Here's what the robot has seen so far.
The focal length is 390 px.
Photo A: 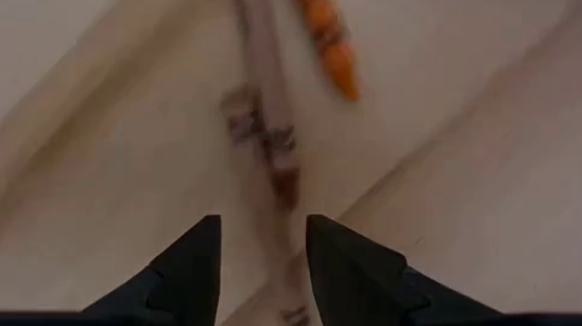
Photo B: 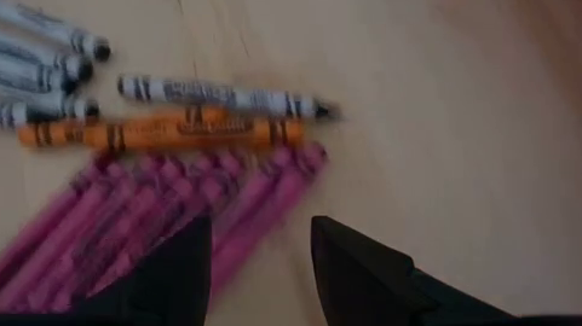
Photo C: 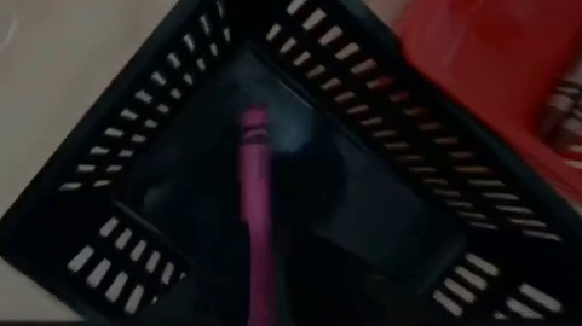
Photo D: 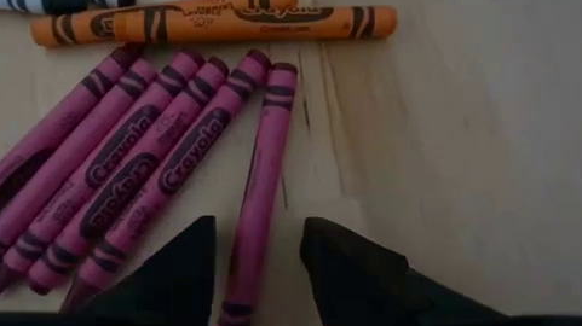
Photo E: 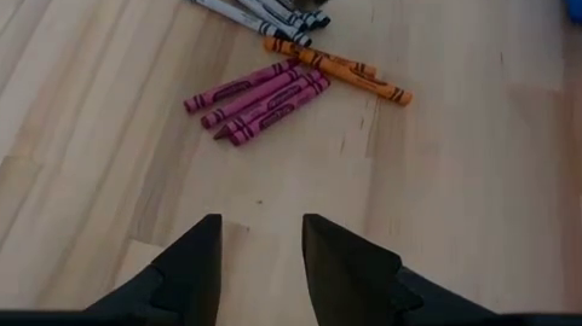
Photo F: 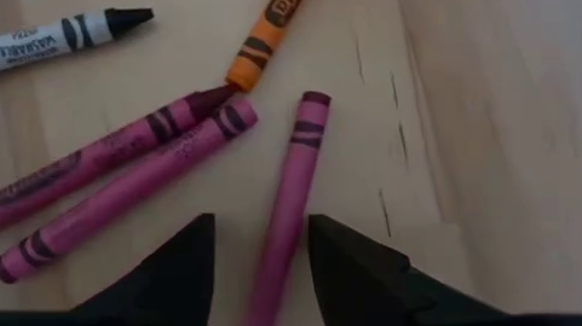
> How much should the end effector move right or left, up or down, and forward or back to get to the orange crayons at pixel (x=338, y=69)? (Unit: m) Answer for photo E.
0.062 m right, 0.026 m up and 0.184 m forward to get there.
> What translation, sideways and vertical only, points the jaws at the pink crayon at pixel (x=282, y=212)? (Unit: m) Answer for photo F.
Adjust 0.003 m right and 0.007 m up.
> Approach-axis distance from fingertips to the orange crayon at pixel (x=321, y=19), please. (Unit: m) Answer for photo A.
Roughly 0.021 m ahead of the tips.
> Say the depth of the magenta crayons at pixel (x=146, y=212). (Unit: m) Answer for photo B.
It's 0.143 m away.
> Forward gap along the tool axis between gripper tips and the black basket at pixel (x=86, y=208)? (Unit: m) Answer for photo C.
0.025 m or so.
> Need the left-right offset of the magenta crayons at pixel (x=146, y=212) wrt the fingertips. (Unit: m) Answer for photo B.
That's 0.042 m left.
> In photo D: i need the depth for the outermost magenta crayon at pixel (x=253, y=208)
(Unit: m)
I'd estimate 0.107 m.
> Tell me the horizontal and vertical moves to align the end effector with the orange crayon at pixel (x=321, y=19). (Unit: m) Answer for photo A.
Needs 0.014 m right and 0.057 m up to point at the orange crayon at pixel (x=321, y=19).
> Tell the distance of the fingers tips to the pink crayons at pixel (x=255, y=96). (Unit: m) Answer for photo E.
roughly 0.172 m
